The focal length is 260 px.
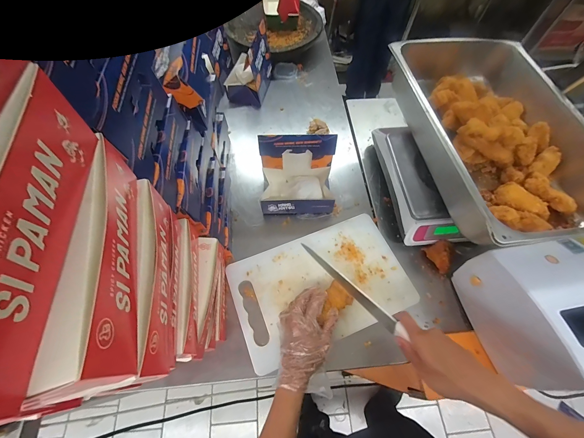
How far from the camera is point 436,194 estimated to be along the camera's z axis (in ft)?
1.757

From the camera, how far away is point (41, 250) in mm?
138

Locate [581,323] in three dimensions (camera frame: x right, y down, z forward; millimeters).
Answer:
(407, 147, 360)

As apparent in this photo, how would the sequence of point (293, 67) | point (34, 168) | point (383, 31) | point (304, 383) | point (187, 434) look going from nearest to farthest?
point (34, 168)
point (304, 383)
point (293, 67)
point (187, 434)
point (383, 31)

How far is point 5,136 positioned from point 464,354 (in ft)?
1.589

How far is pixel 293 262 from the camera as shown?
0.576 m

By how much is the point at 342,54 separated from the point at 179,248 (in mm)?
2007

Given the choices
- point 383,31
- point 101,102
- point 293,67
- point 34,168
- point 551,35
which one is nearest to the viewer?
point 34,168

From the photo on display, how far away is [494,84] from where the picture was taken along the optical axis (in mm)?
670

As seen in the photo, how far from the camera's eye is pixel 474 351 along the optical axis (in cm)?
49.2

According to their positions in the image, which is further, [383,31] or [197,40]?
[383,31]

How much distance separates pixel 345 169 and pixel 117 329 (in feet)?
2.058

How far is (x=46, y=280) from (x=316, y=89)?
86.2 cm

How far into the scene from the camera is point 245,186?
2.219 feet

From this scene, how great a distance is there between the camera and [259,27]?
73.3 cm

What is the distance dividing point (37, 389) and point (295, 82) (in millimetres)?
915

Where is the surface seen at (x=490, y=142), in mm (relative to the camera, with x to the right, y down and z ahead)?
(395, -152, 509)

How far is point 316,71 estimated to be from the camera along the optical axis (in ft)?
2.889

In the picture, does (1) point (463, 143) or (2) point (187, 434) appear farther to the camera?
(2) point (187, 434)

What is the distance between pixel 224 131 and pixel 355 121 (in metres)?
0.388

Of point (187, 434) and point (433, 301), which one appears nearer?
point (433, 301)

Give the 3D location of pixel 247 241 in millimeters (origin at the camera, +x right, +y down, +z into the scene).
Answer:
(-107, 53, 615)

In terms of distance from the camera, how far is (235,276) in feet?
1.838
